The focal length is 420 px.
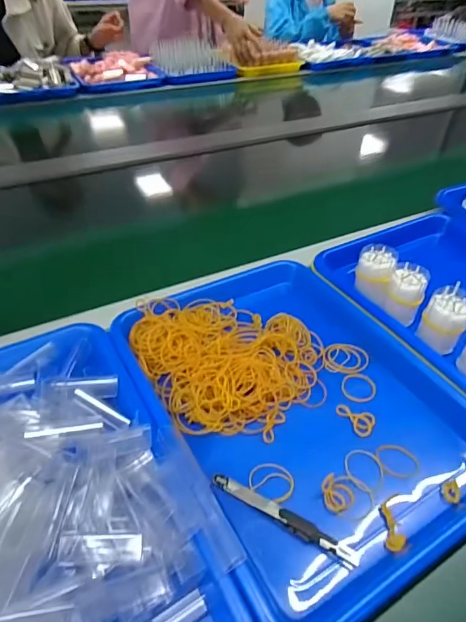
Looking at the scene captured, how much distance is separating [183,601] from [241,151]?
278.9 cm

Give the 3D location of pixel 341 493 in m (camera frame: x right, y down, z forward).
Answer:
(0.086, 0.143, 0.331)

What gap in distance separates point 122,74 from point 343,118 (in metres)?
1.079

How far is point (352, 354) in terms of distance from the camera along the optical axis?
1.448 feet

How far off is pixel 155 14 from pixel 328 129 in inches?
37.19

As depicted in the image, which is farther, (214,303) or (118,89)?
(118,89)

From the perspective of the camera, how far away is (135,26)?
1.323 metres

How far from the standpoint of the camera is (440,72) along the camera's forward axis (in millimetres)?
1580

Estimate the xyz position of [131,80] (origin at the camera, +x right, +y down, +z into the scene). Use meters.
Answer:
(-0.282, -0.641, 1.175)

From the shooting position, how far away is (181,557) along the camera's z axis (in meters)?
0.277

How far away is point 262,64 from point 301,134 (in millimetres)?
704

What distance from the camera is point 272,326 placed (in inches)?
18.18

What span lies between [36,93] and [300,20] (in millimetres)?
1041

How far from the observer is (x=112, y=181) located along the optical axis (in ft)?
5.496

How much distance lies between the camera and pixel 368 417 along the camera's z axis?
1.252 ft

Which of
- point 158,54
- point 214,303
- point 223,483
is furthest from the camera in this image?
point 158,54

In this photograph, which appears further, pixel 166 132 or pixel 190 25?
pixel 166 132

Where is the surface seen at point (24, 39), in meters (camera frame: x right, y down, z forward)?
(-0.585, -0.760, 1.180)

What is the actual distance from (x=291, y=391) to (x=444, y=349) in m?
0.170

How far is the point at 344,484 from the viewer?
33.6 centimetres

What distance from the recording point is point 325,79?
55.76 inches

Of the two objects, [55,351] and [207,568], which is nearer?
[207,568]

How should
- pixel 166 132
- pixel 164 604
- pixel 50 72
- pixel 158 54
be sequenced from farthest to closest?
pixel 166 132 → pixel 158 54 → pixel 50 72 → pixel 164 604
